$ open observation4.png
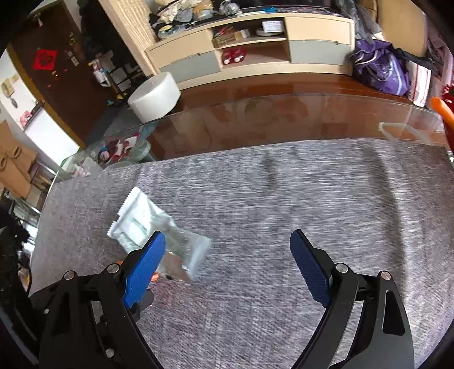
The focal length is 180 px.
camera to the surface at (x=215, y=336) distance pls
10.9 cm.
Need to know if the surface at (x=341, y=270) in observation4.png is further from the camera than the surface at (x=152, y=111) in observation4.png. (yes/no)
No.
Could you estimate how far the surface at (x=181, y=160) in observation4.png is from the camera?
21.8 cm.
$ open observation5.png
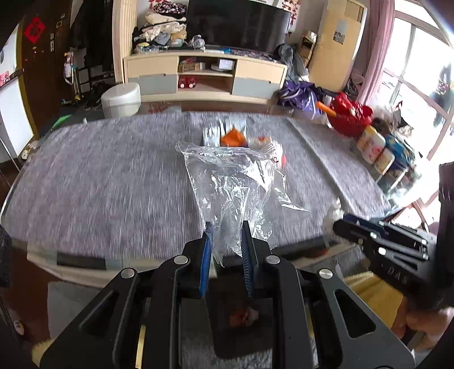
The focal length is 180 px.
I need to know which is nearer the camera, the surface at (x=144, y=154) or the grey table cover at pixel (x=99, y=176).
The grey table cover at pixel (x=99, y=176).
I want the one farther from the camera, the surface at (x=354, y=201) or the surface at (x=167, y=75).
The surface at (x=167, y=75).
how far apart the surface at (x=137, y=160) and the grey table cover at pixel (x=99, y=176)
8.6 cm.
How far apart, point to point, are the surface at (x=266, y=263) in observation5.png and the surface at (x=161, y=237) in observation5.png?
18.3 cm.
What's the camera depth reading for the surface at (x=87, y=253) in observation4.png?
19.0 cm.
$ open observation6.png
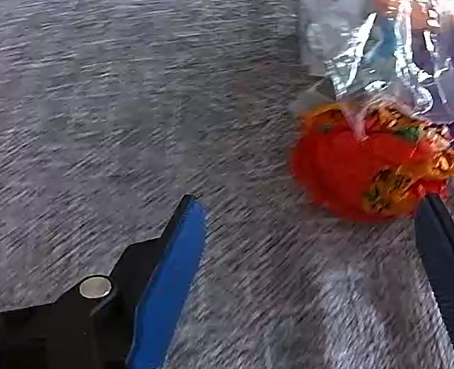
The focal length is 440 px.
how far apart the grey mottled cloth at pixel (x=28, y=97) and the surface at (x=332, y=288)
20.7 cm.
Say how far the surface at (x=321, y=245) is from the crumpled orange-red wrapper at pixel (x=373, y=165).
4.2 cm.
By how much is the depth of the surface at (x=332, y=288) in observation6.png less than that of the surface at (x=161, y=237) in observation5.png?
4.3 cm.
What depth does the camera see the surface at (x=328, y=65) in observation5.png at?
135.6 cm.
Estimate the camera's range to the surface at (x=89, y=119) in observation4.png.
144.2 cm.
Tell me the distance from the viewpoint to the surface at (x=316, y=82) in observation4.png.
88.6 cm.
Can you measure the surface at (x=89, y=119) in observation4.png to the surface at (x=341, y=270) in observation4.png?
228.8 cm.
